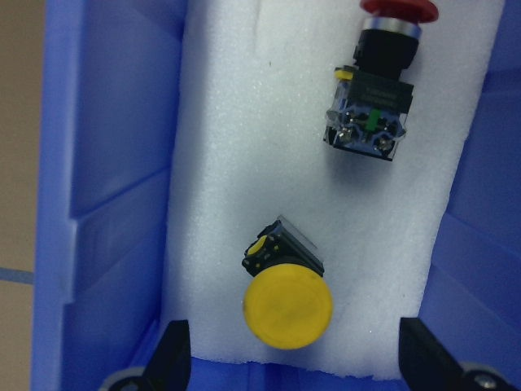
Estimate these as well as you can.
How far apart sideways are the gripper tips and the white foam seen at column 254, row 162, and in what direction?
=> 0.018 m to the left
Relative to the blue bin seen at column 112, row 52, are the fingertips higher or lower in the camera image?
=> lower
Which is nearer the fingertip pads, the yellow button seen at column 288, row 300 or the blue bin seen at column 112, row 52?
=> the yellow button
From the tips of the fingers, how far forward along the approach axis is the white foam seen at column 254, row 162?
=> 0.072 m
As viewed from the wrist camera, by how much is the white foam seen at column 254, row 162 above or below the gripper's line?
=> 0.070 m up
